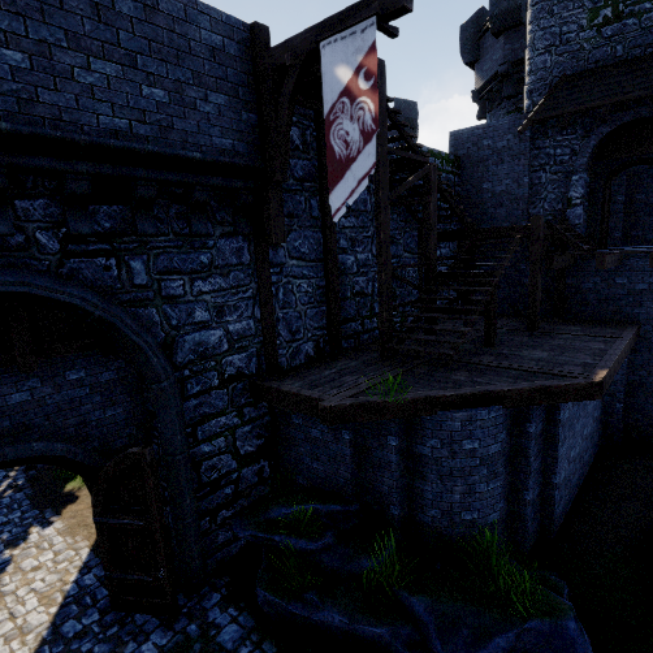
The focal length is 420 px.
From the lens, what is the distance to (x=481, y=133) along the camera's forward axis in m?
15.2

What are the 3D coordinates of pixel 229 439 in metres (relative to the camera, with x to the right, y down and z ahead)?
(-2.06, 2.43, 9.00)

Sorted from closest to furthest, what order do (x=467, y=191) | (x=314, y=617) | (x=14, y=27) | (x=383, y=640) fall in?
(x=14, y=27) < (x=383, y=640) < (x=314, y=617) < (x=467, y=191)

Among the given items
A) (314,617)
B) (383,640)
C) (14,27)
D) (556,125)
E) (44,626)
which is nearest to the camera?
(14,27)

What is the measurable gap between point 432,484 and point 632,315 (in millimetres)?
9843

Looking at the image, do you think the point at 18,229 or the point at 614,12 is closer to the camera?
the point at 18,229

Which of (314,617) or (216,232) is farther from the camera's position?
(216,232)

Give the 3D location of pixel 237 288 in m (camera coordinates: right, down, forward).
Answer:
(-1.85, -0.79, 8.88)

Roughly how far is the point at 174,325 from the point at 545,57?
14.5 metres

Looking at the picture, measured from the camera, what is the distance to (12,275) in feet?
19.6

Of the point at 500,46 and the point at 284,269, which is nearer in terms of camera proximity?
the point at 284,269

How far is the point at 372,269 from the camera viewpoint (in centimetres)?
1227

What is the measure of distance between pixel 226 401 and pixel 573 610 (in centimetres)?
708

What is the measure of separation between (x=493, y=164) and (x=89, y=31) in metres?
13.1

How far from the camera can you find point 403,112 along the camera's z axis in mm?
31094

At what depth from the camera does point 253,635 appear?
285 inches

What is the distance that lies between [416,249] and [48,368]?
35.4 feet

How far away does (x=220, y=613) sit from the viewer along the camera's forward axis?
7.84 metres

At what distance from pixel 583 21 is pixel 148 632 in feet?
63.8

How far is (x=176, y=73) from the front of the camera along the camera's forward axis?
7135 mm

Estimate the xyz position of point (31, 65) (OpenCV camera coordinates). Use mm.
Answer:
(-3812, -3381, 5733)

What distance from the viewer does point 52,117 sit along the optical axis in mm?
5931

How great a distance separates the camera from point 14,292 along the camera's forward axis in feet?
19.5
